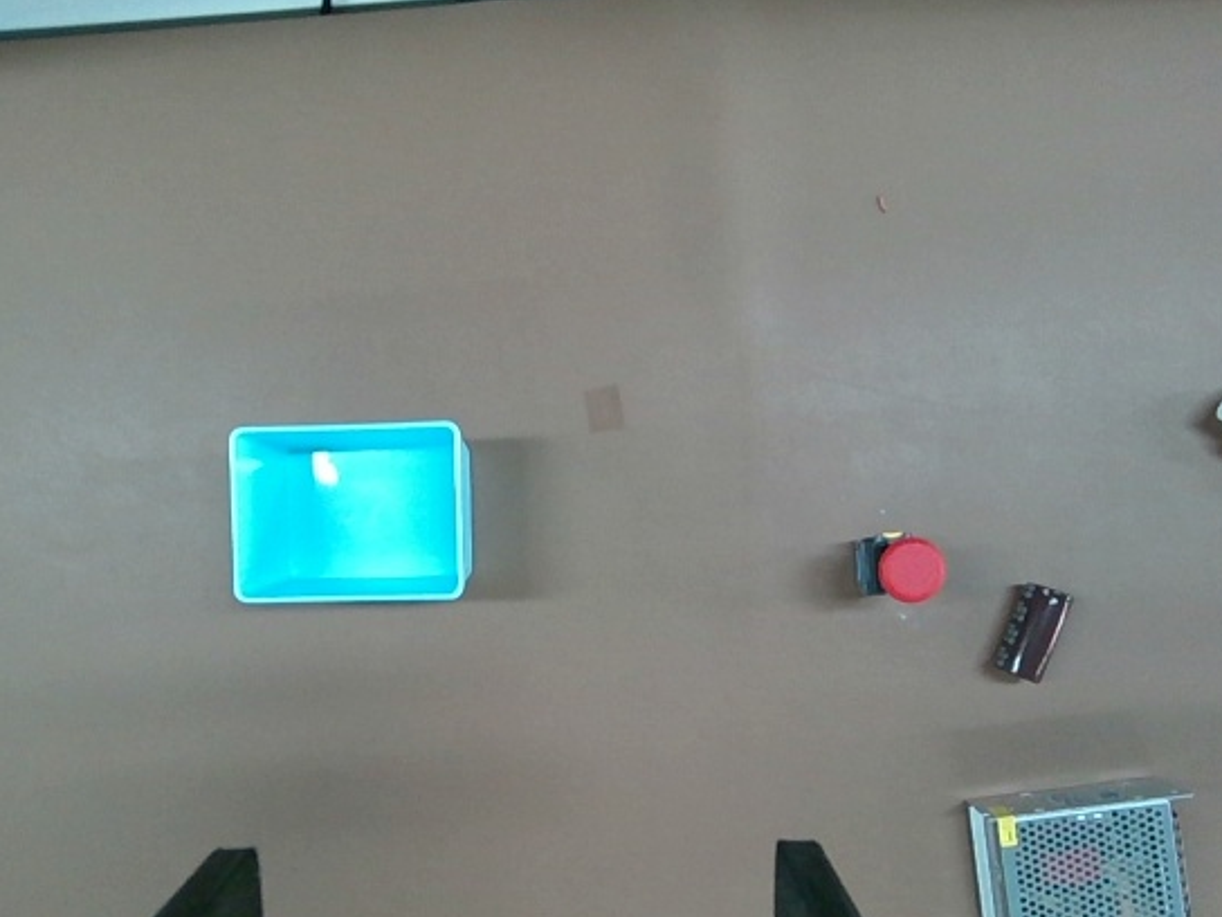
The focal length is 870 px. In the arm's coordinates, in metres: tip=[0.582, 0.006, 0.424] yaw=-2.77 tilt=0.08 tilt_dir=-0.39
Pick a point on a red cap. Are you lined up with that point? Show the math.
Red cap: pixel (913, 565)
Spot straight below the gripper: (602, 606)
Error right in the image ≈ 0.185 m
Error up in the image ≈ 0.030 m
Image right, in the arm's axes = (cos(yaw), sin(yaw)) = (cos(-2.77), sin(-2.77)) = (-0.932, -0.363)
Image up, in the arm's axes = (-sin(yaw), cos(yaw)) = (0.363, -0.932)
Move = error right * image right + error up * image up = 0.185 * (-0.932, -0.363) + 0.030 * (0.363, -0.932) = (-0.162, -0.095) m
New position = tip + move = (0.582, 0.006) + (-0.162, -0.095) = (0.420, -0.089) m
Distance to move = sqrt((-0.162)^2 + (-0.095)^2) = 0.188 m
Lined up (within 0.02 m)? 0.188 >= 0.02, so no
